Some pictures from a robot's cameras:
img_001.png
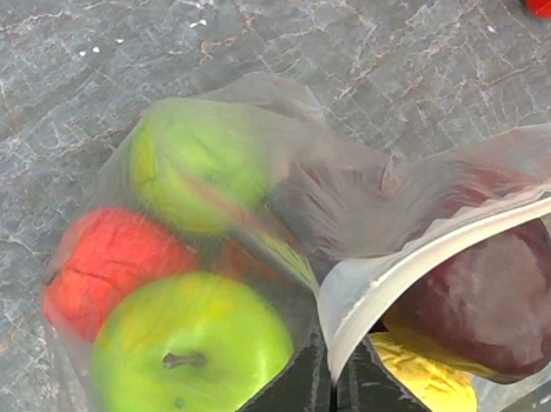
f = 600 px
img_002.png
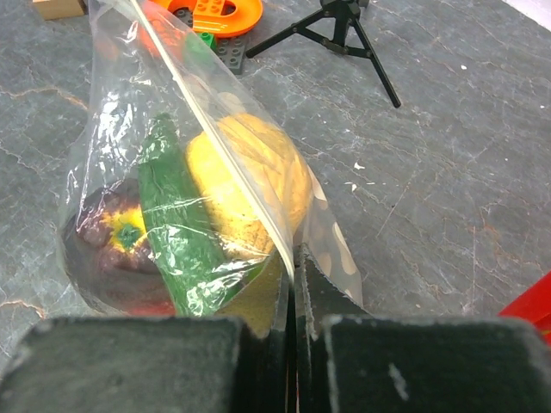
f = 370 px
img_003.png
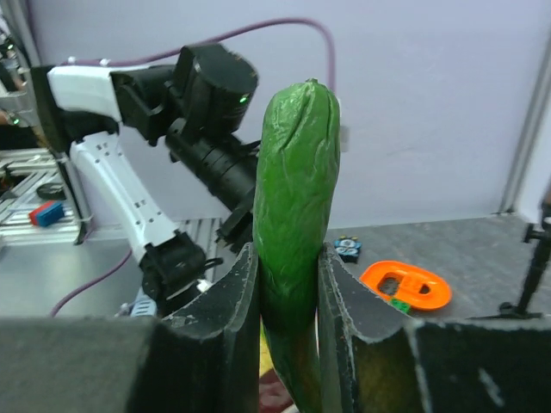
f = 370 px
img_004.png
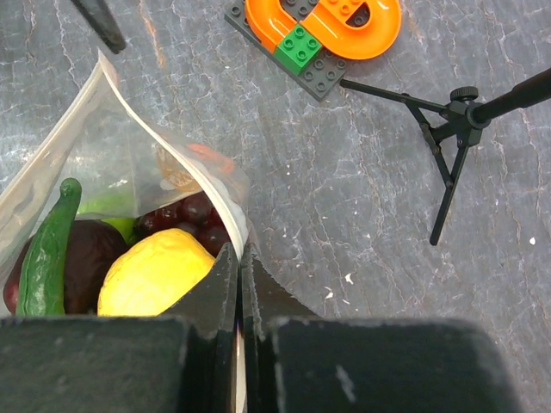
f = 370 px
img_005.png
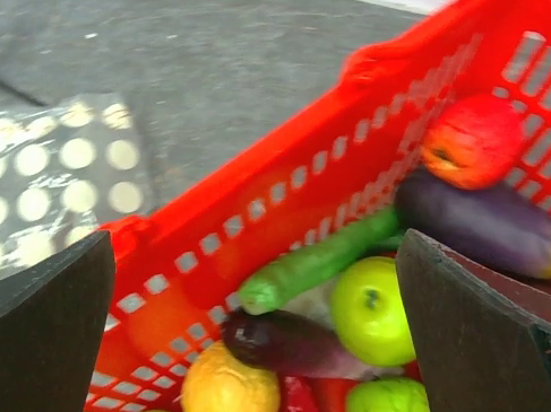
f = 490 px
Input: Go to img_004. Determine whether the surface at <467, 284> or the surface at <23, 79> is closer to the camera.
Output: the surface at <23, 79>
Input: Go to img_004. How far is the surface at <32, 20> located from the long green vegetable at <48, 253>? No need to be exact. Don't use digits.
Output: three hundred five millimetres
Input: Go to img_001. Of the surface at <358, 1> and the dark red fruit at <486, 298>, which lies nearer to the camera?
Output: the dark red fruit at <486, 298>
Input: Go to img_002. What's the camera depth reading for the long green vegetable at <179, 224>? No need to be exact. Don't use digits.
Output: one hundred sixty-four millimetres
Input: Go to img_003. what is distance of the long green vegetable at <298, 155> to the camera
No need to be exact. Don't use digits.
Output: one hundred thirteen millimetres
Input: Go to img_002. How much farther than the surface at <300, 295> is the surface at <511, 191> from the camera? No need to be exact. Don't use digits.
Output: two hundred fifty-seven millimetres
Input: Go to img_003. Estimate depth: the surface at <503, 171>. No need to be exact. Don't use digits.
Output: eight hundred seventy millimetres
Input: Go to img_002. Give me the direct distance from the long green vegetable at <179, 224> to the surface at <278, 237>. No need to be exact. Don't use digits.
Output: sixty-five millimetres
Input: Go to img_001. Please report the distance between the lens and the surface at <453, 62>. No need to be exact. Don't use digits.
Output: three hundred eighty-one millimetres
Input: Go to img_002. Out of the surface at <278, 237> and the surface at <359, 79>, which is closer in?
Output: the surface at <278, 237>
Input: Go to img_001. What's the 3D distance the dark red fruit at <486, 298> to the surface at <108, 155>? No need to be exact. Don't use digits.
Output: two hundred nineteen millimetres
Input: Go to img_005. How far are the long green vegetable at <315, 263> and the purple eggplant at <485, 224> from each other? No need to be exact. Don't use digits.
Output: one hundred thirty-five millimetres
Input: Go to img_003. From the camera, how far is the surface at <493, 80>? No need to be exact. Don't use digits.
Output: seven hundred sixty-one millimetres
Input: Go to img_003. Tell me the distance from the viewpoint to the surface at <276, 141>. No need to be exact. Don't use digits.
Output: one hundred fifteen millimetres
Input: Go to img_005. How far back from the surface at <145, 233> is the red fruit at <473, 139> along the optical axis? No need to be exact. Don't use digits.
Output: one hundred seventeen millimetres
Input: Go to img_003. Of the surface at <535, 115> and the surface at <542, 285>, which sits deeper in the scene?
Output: the surface at <535, 115>
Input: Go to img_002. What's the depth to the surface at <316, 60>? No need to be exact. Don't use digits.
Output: four hundred forty millimetres
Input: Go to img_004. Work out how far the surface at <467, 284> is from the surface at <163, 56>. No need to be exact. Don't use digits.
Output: three hundred eighty millimetres
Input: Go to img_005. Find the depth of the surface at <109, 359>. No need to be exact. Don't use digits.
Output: two hundred sixty-five millimetres
